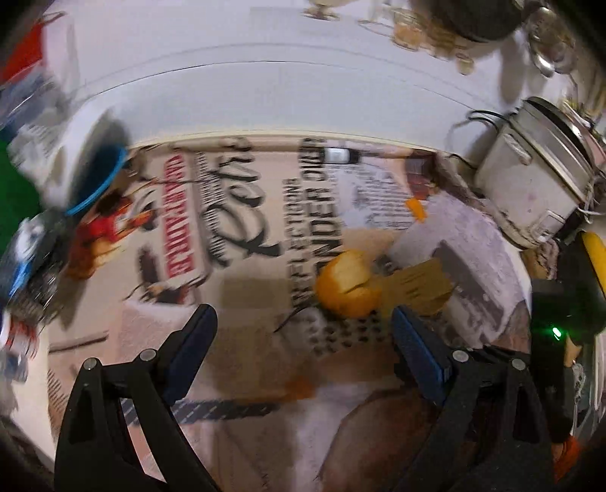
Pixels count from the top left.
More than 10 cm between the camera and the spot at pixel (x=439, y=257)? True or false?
true

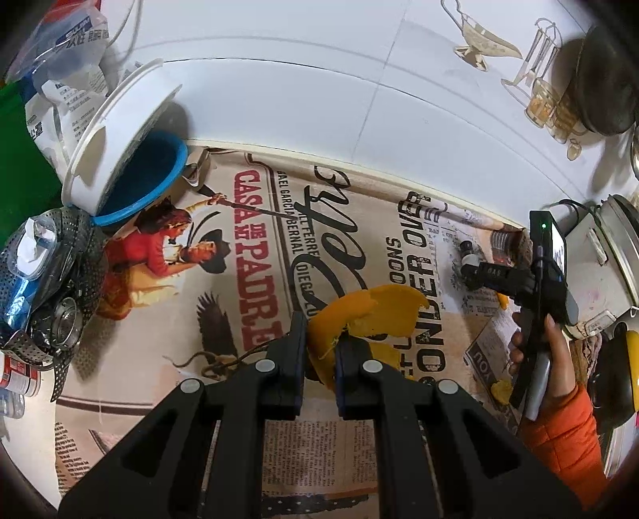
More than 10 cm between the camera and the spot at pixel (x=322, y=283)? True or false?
true

